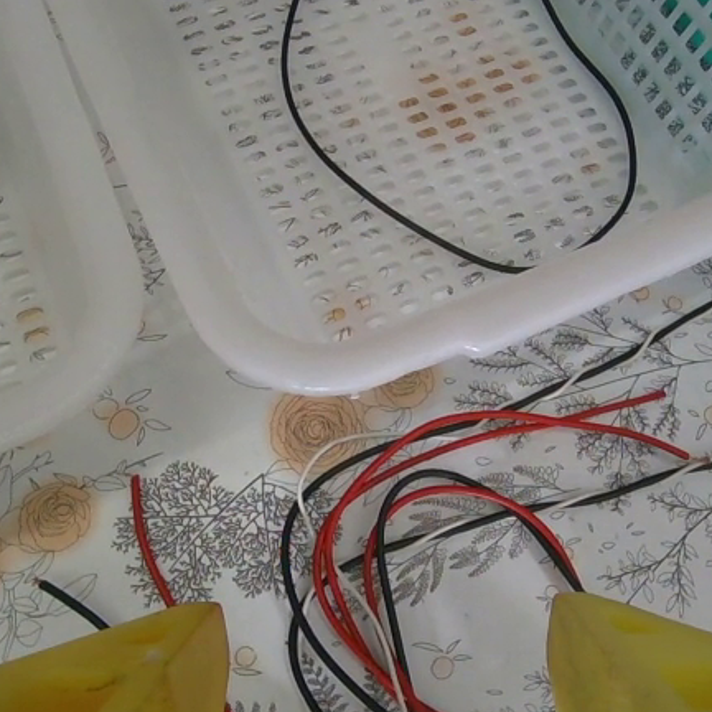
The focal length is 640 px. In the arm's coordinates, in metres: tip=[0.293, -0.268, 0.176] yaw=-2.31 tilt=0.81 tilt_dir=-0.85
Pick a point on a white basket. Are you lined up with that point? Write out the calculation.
White basket: at (454, 104)
Spot straight below the gripper: (341, 630)
Offset right in the image ≈ 0.053 m
Offset up in the image ≈ 0.239 m
Image right, in the arm's axes = (cos(yaw), sin(yaw)) = (cos(-2.31), sin(-2.31)) = (-0.674, -0.739)
Image up, in the arm's axes = (-sin(yaw), cos(yaw)) = (0.739, -0.674)
Move = offset right * image right + offset up * image up = 0.053 * (-0.674, -0.739) + 0.239 * (0.739, -0.674) = (0.141, -0.200) m
Target = tip + move = (0.293, -0.268) + (0.141, -0.200) = (0.434, -0.468) m
Distance to move = sqrt(0.141^2 + (-0.200)^2) = 0.245 m
Lined up (within 0.02 m)? 0.245 >= 0.02, so no
